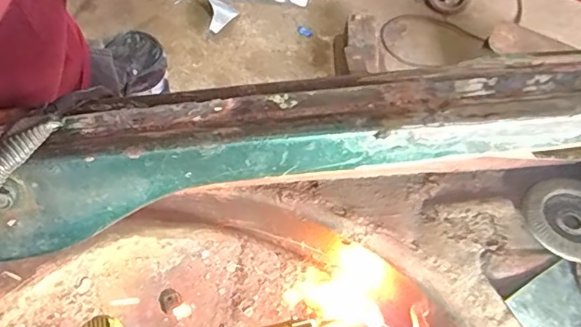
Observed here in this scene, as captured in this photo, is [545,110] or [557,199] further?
[557,199]

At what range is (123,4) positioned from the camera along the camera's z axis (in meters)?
1.76

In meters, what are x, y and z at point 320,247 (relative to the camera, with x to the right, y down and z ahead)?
(0.030, 0.092, 0.565)

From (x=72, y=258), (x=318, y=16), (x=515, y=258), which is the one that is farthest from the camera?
(x=318, y=16)

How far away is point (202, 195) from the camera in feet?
1.66

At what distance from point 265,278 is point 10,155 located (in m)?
0.41

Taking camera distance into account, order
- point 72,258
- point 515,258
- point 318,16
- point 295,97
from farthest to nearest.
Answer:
1. point 318,16
2. point 72,258
3. point 515,258
4. point 295,97

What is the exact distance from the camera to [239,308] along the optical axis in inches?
23.02

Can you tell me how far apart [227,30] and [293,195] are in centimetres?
135.1

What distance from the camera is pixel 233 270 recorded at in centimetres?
60.0

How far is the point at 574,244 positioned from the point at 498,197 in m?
0.07

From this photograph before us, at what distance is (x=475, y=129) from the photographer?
266 millimetres

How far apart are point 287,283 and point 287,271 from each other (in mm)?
14

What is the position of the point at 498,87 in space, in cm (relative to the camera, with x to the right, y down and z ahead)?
(10.2, -3.8, 27.5)

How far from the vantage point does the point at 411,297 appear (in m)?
0.52

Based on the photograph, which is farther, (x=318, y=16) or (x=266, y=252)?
(x=318, y=16)

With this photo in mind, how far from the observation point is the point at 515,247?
49.8 centimetres

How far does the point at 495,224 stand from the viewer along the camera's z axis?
50.8 centimetres

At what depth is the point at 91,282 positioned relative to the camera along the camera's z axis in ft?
1.87

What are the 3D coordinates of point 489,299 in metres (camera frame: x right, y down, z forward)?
(0.173, 0.121, 0.477)

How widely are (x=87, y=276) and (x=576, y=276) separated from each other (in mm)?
490
